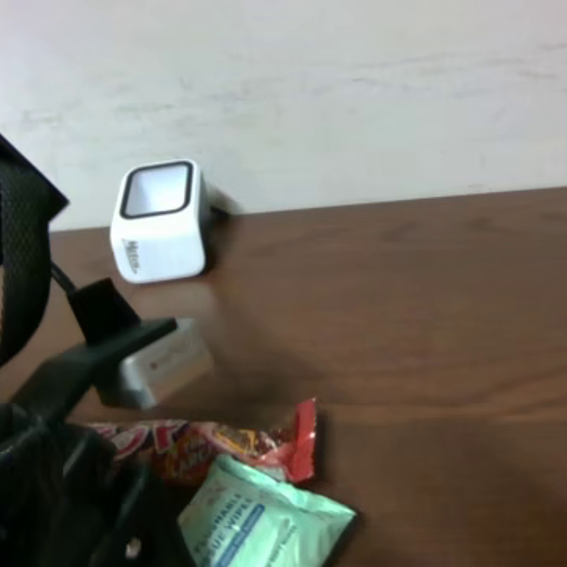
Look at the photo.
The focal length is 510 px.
Input: how far from the snack packet at (254, 522) are the gripper tips right now
(A) 155 millimeters
(B) 218 millimeters
Output: A
